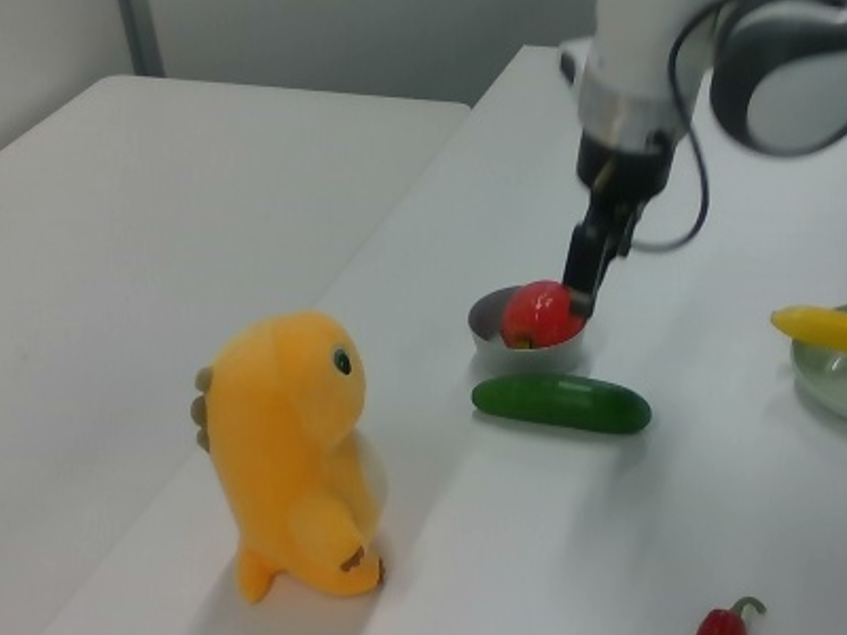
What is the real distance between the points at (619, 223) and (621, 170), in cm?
6.3
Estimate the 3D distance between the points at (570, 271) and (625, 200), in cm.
7.2
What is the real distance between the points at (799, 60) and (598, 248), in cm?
23.9
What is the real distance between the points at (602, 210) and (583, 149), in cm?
5.1
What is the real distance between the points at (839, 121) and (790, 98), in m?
0.041
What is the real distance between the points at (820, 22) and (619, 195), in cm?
22.5
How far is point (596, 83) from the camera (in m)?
0.955
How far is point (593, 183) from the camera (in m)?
1.016
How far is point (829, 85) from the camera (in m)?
0.828
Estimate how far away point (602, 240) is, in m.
1.011
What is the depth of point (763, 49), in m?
0.830
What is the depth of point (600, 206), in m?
1.025
